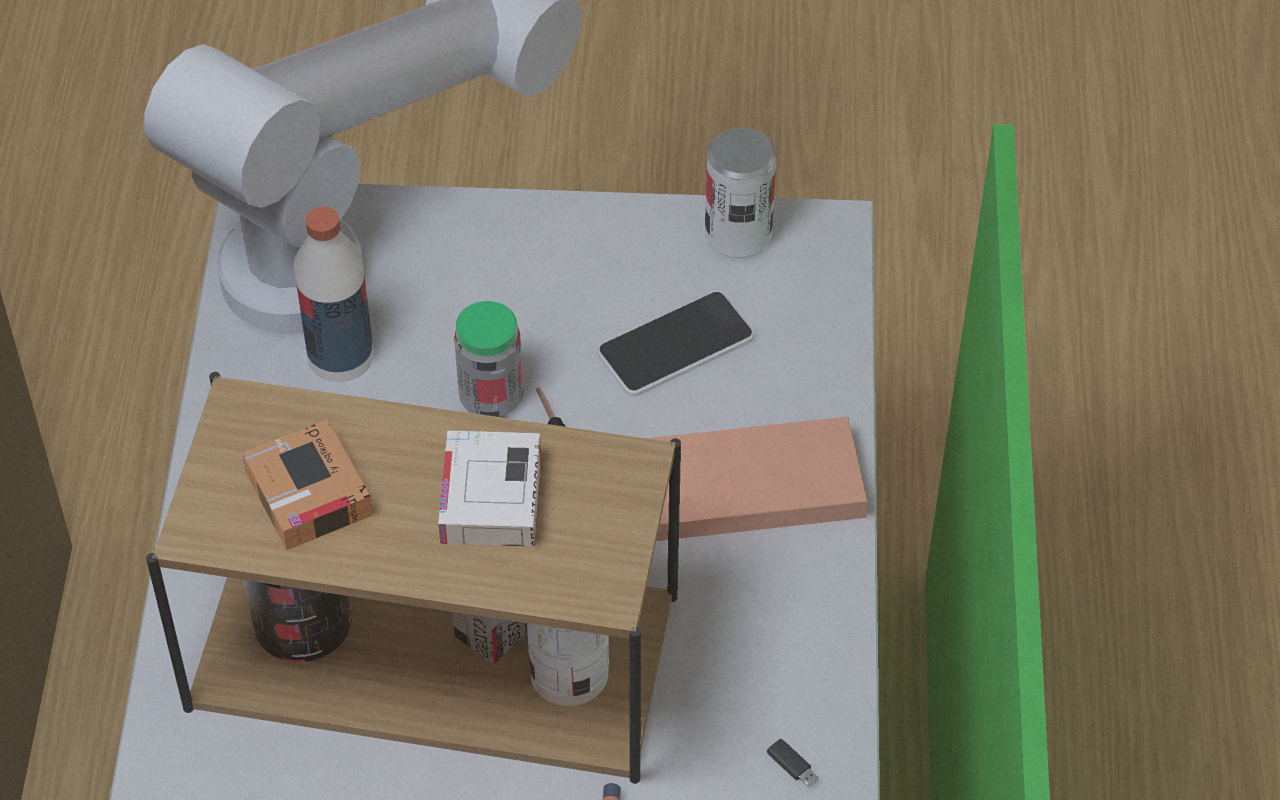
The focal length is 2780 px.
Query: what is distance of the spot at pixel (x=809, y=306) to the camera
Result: 8.8 feet
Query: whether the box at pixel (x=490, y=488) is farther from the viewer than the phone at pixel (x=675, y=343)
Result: No
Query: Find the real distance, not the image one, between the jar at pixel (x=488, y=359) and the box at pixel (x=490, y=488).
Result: 1.0 feet
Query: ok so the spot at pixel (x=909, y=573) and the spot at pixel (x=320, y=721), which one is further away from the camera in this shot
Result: The spot at pixel (x=909, y=573)
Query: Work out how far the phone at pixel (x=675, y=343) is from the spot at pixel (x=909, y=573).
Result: 2.5 feet
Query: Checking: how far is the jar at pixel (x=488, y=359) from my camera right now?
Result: 8.3 feet
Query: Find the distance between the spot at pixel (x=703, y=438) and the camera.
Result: 8.4 feet
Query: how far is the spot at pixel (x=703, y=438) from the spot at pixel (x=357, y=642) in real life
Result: 1.2 feet
